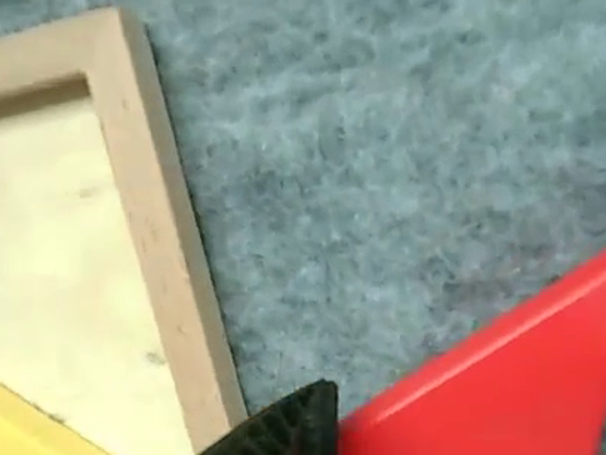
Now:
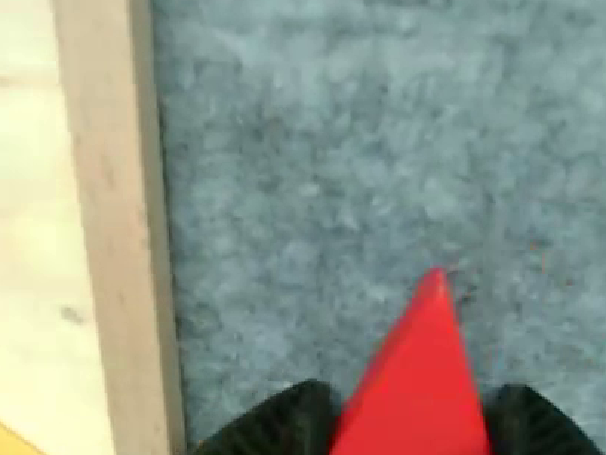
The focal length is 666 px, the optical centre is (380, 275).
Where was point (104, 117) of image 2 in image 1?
[147, 194]
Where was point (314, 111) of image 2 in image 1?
[295, 160]
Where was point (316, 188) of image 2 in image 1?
[310, 218]
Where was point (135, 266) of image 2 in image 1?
[186, 302]
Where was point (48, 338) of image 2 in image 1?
[140, 382]
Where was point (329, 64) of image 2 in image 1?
[298, 123]
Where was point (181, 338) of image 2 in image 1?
[238, 364]
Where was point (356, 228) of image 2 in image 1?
[347, 242]
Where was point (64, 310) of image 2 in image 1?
[148, 355]
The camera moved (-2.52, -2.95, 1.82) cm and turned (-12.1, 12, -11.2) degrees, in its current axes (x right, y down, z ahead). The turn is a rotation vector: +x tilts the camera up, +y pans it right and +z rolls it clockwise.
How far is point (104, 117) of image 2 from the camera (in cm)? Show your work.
Match in image 1: (147, 194)
Lens distortion: small
Corrected for the turn = (147, 194) rotated by (12.1, -12, 11.2) degrees = (-5, -39)
Disparity in y = -39 − 117 = -156 px
Pixels from centre = -39 − 275 = -314 px
Depth = (focal length × move down − pixels from centre × move ahead) / disparity = (666 × (-2.95) − (-314) × 1.82) / (-156) = (-1964.7 − (-571.48)) / (-156) = -1393.22 / (-156) = 8.9 cm
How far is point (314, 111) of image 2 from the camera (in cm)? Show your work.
Match in image 1: (295, 160)
Lens distortion: small
Corrected for the turn = (295, 160) rotated by (12.1, -12, 11.2) degrees = (179, -33)
Disparity in y = -33 − 111 = -144 px
Pixels from centre = -33 − 275 = -308 px
Depth = (focal length × move down − pixels from centre × move ahead) / disparity = (666 × (-2.95) − (-308) × 1.82) / (-144) = (-1964.7 − (-560.56)) / (-144) = -1404.14 / (-144) = 9.8 cm
